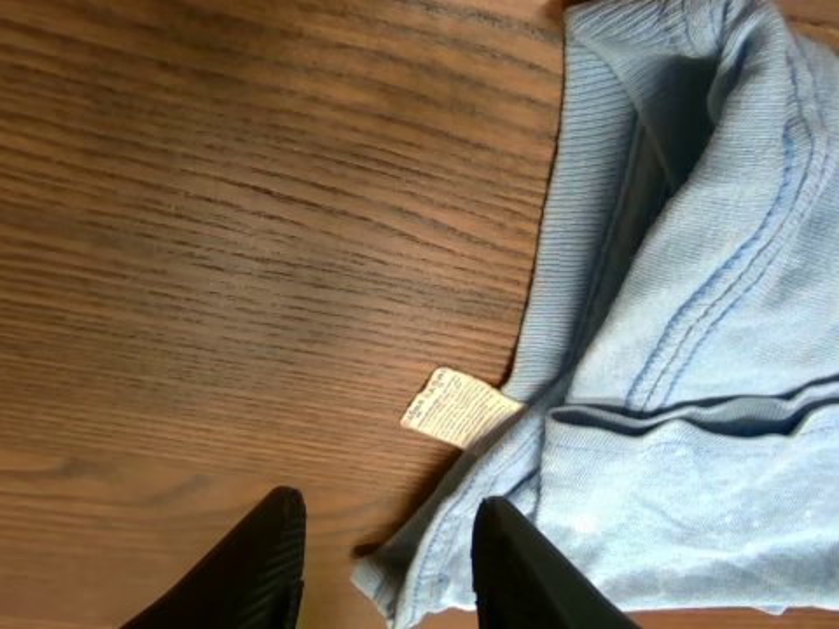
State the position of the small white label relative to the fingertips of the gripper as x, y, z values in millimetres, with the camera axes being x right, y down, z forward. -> (20, -7, 72)
